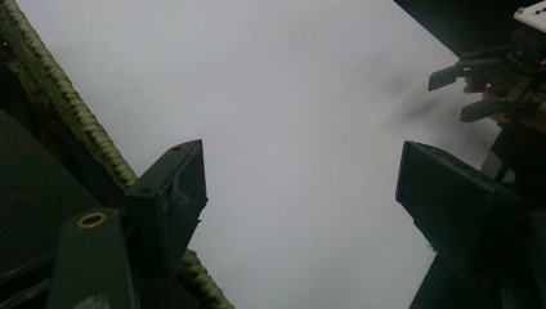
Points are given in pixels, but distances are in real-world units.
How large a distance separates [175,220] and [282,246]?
7.49 inches

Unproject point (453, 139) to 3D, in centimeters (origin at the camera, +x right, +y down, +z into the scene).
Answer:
(27.7, -2.2, 42.1)

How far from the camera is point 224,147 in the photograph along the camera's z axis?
0.280 meters

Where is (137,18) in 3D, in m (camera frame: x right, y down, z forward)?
(-0.156, -0.157, 0.321)

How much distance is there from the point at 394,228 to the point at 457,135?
0.225 m

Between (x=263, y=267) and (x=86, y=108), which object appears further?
(x=263, y=267)

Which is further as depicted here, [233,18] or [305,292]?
[233,18]

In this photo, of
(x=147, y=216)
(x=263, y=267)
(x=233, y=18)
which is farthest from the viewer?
(x=233, y=18)

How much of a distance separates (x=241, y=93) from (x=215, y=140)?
2.87 inches

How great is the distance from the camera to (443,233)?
3.10 inches

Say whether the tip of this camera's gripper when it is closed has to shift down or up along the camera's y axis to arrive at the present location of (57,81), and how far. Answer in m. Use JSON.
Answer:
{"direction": "up", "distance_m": 0.041}

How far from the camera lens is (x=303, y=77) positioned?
37.1 centimetres

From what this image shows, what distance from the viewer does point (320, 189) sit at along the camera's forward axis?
0.969 feet

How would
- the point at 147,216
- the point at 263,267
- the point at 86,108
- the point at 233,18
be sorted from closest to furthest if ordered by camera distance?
the point at 147,216 < the point at 86,108 < the point at 263,267 < the point at 233,18

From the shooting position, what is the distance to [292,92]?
1.149ft

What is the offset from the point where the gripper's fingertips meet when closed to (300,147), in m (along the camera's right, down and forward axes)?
(0.022, -0.014, 0.201)

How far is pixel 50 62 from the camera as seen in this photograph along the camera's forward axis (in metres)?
0.133

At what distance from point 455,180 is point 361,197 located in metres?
0.243

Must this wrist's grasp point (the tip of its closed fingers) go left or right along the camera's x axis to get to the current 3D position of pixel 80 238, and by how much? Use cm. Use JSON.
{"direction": "left", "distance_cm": 5.3}

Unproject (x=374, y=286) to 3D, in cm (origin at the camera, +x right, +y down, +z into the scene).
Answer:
(9.8, 12.7, 26.4)

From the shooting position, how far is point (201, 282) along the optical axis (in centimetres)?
11.2

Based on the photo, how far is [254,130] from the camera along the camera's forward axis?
302 millimetres

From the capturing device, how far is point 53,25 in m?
0.280

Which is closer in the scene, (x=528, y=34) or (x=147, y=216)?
(x=147, y=216)

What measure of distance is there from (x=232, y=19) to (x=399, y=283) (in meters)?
0.373

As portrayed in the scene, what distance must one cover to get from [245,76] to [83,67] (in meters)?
0.166

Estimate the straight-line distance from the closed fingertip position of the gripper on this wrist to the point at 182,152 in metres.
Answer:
0.046
